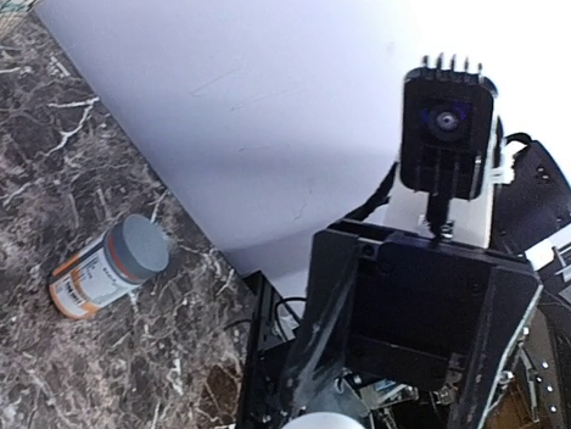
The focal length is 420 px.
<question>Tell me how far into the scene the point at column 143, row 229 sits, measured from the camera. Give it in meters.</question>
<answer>0.322 m</answer>
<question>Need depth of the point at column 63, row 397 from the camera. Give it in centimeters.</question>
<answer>28.2 cm</answer>
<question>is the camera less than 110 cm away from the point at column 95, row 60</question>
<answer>yes</answer>
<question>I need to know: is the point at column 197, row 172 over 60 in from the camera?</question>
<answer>no</answer>
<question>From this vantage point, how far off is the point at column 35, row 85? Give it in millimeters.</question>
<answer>434 mm</answer>
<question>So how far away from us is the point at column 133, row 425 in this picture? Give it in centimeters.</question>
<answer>33.0 cm</answer>
